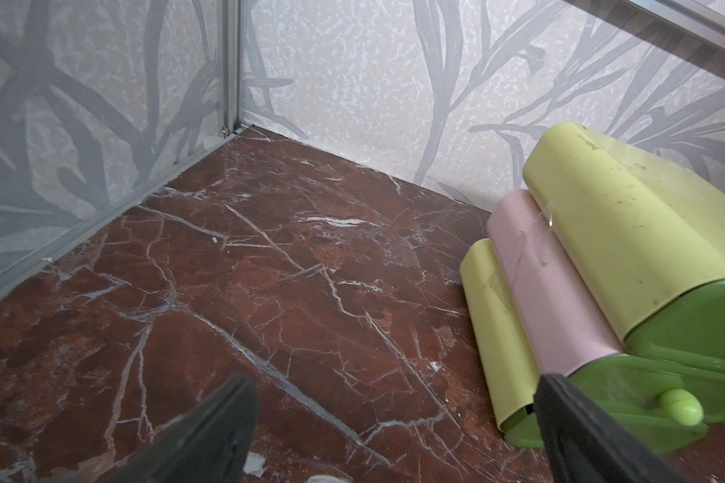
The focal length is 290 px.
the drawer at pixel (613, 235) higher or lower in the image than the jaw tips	Higher.
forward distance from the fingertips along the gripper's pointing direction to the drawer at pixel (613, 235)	0.113m.
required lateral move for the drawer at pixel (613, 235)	Right.
